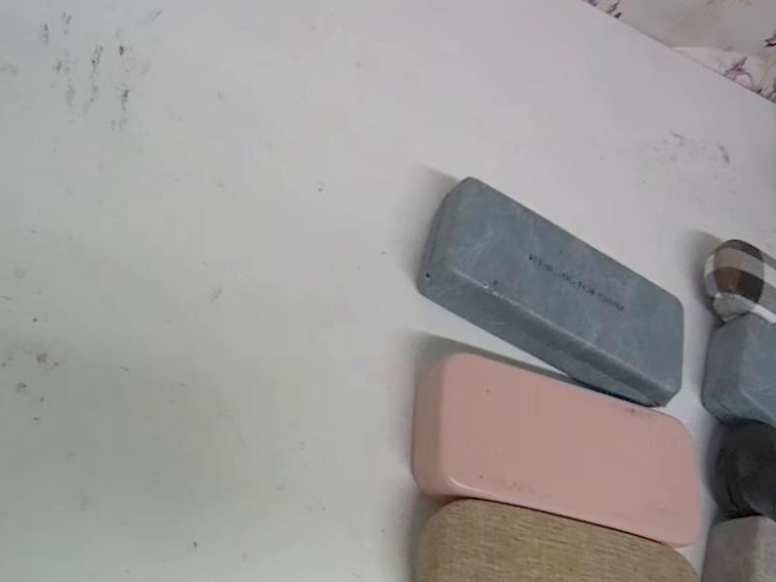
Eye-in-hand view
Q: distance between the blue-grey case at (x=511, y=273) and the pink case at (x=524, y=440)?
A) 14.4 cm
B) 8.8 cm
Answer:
B
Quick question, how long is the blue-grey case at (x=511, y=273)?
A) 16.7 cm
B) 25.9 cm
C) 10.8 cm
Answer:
A
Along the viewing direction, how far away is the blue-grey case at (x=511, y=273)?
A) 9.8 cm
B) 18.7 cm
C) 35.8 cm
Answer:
C
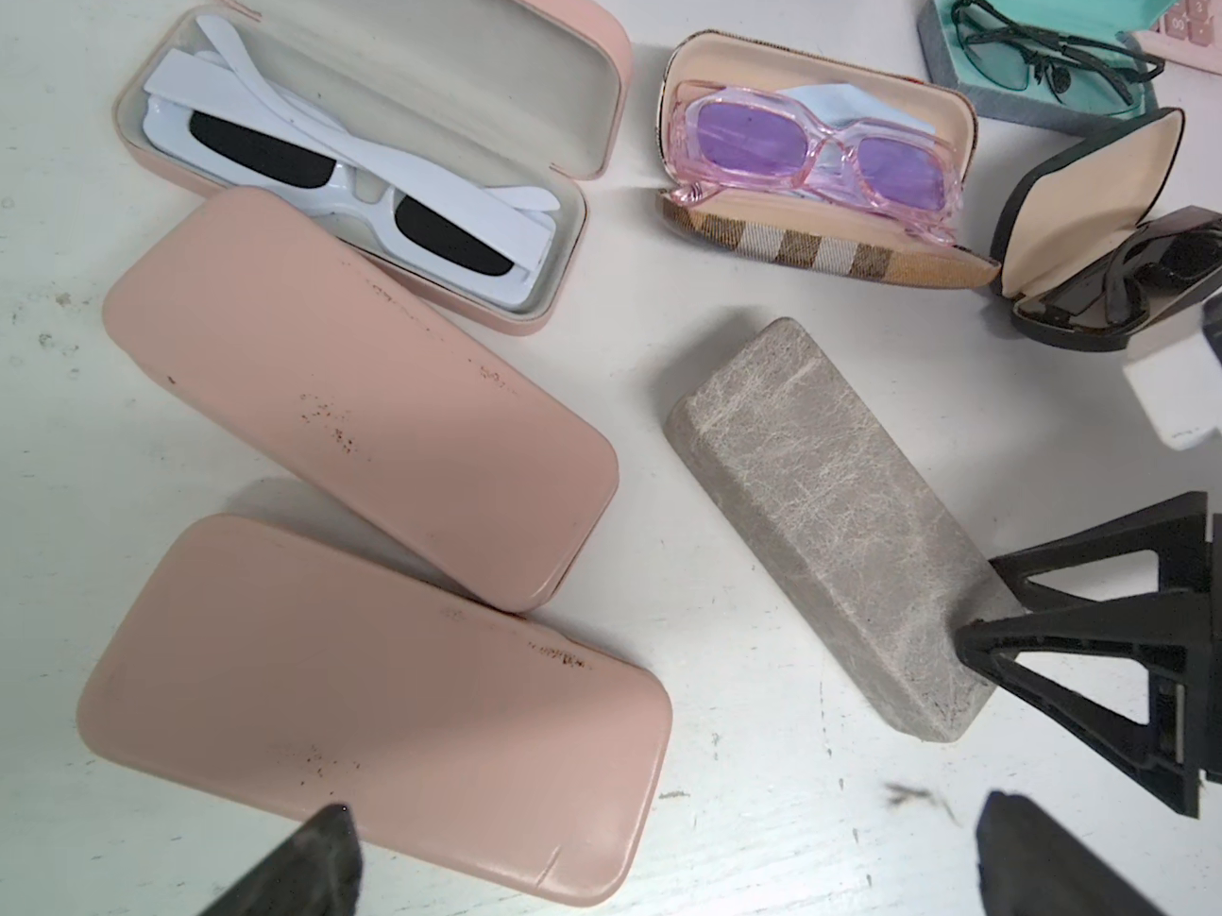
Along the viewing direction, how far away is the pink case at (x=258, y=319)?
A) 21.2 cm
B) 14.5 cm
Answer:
A
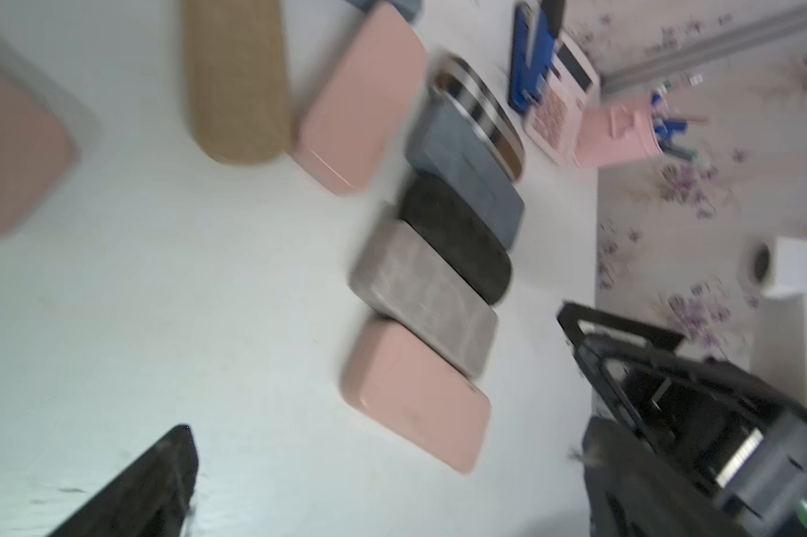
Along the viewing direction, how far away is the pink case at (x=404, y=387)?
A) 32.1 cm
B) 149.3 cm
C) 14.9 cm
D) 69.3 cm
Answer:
A
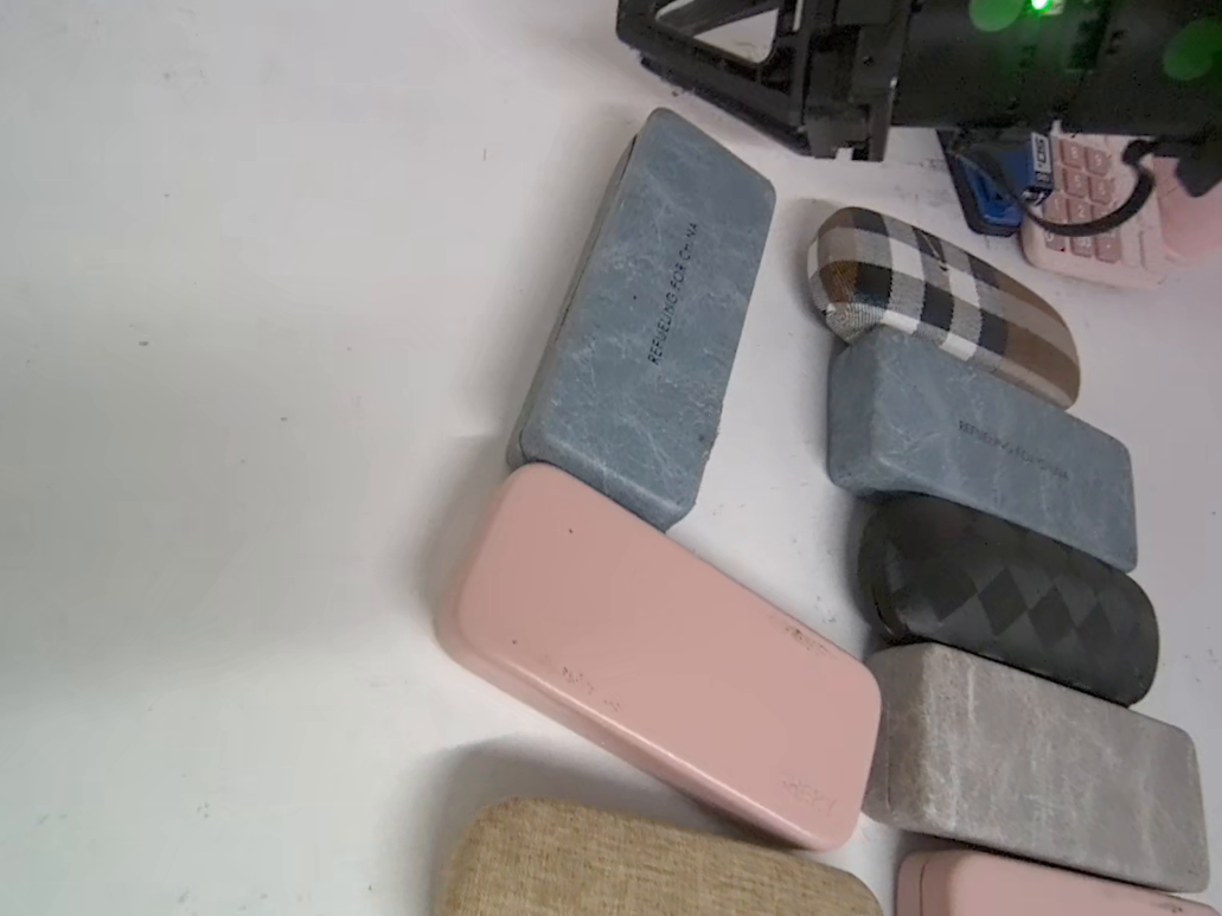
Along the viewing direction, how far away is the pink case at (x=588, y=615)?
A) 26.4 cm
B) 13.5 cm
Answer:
A
